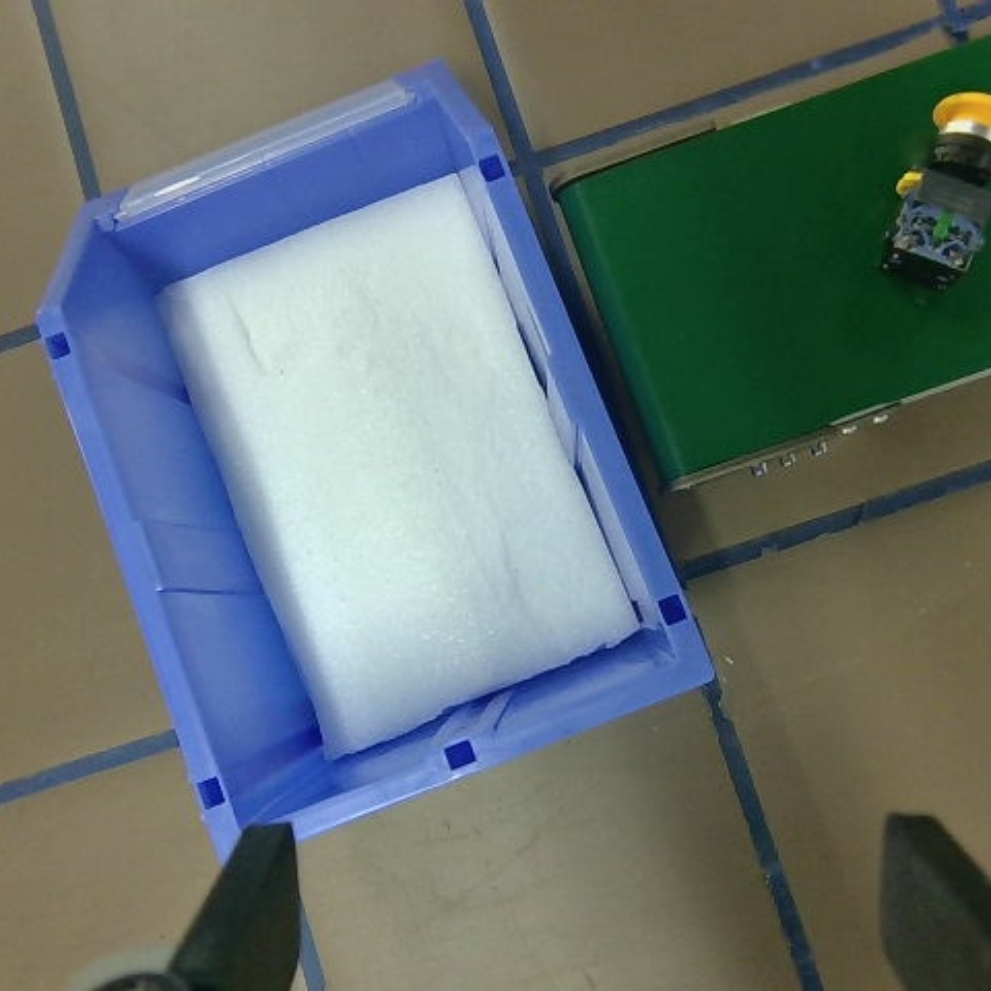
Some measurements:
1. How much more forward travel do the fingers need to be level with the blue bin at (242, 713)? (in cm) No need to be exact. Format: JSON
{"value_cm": 24}
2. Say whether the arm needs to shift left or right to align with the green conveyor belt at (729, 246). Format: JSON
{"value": "right"}
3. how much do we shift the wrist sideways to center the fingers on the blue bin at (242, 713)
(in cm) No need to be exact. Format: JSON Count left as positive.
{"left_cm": 12}
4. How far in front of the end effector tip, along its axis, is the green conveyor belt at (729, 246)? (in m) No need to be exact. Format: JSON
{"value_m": 0.29}
